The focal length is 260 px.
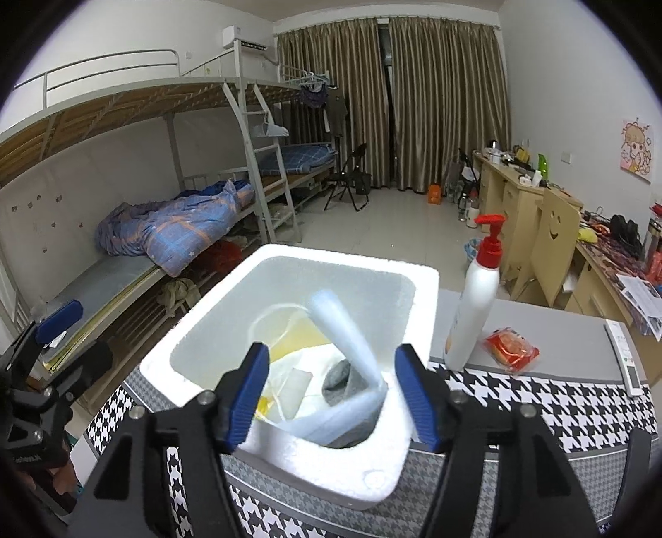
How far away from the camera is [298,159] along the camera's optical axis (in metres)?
2.955

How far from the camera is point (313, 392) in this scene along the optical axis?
0.754ft

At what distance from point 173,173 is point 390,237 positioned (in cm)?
219.7

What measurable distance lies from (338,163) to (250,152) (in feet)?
7.386

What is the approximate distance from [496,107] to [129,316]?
4.482 meters

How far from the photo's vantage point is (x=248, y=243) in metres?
2.094

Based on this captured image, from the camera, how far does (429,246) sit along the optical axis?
2065mm

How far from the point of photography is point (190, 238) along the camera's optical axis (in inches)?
46.38

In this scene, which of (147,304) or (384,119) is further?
(384,119)

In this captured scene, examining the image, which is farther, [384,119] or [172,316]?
[384,119]

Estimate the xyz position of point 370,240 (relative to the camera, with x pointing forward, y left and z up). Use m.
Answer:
(2.194, -0.345, 0.373)

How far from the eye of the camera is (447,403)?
0.235 ft

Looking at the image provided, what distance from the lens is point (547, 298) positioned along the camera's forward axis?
2.609 feet

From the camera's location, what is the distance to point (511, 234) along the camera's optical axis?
1.392m

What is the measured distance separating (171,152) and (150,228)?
1335 mm

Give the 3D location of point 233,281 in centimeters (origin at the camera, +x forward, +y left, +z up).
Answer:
(20.8, 8.4, 0.1)

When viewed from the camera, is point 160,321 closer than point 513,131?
Yes

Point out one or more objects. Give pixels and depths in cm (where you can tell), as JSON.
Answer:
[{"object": "red snack packet", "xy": [511, 345], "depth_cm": 27.9}, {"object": "white pump bottle", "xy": [472, 314], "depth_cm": 23.8}, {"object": "blue face mask", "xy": [343, 335]}]
